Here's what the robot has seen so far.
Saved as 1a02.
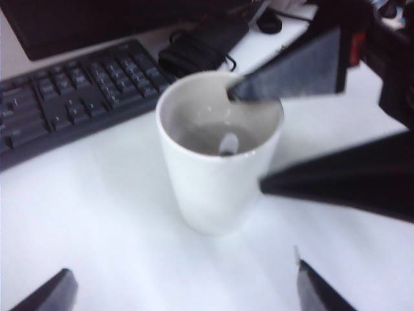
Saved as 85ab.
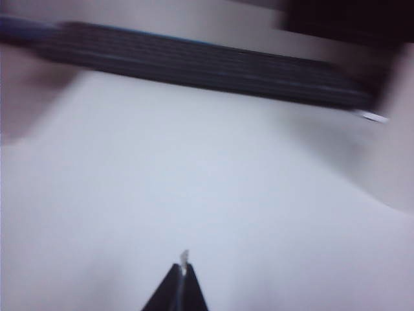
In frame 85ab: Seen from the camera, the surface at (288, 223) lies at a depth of 0.23 metres.
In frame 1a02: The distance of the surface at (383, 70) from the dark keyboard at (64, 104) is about 0.32 metres.
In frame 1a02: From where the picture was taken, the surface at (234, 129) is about 0.25 metres away.
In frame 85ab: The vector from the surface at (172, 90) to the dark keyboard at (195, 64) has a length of 0.05 metres.
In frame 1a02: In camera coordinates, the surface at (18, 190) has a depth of 0.30 metres.
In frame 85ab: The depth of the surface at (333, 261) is 0.21 metres.
